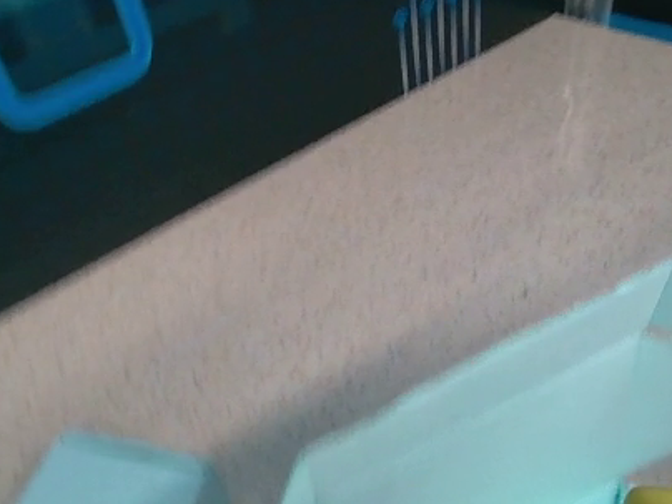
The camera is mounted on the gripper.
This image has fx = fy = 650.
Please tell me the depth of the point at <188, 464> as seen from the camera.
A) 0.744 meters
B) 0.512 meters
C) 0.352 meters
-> C
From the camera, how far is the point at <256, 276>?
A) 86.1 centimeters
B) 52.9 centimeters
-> B
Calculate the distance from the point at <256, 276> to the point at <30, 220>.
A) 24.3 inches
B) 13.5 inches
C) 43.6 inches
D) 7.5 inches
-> D
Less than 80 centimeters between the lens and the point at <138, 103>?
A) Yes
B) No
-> A
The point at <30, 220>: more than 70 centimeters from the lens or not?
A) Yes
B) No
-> B
